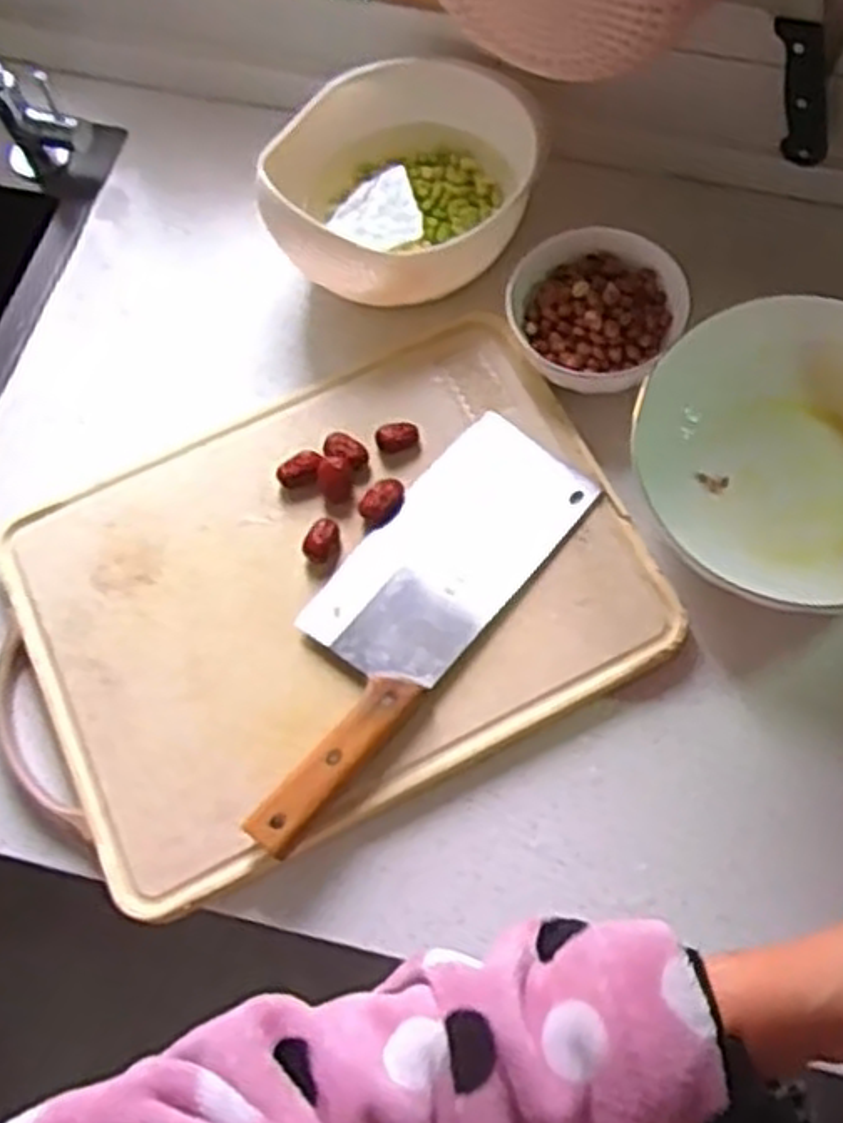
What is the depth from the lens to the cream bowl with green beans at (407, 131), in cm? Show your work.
Opposite edges: (255, 174), (538, 174)
Physical span across the line of sight ~ 19.5 cm
Apparent span = 538 - 255 = 283 px
Focal length ~ 1080 px
Depth = focal length * physical span / apparent span = 1080 * 19.5 / 283 = 74.4 cm
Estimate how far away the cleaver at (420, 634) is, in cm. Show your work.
Opposite edges: (570, 467), (242, 829)
Physical span across the line of sight ~ 29.8 cm
Apparent span = sqrt((570 - 242)**2 + (829 - 467)**2) = 488 px
Depth = focal length * physical span / apparent span = 1080 * 29.8 / 488 = 66.0 cm
